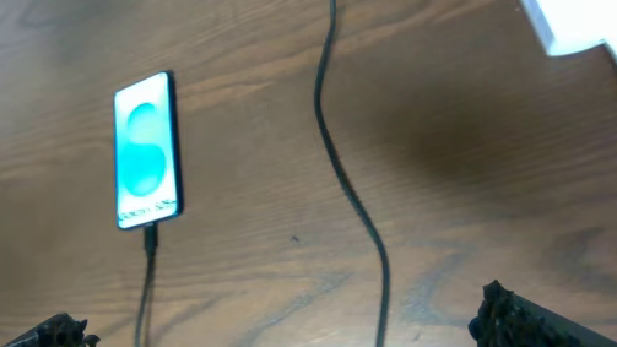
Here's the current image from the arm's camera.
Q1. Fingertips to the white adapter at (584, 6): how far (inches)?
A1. Around 11.8 in.

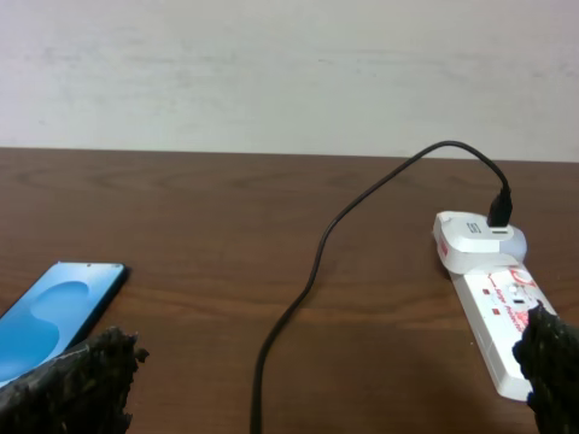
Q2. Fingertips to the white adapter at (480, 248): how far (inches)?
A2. Around 11.0 in.

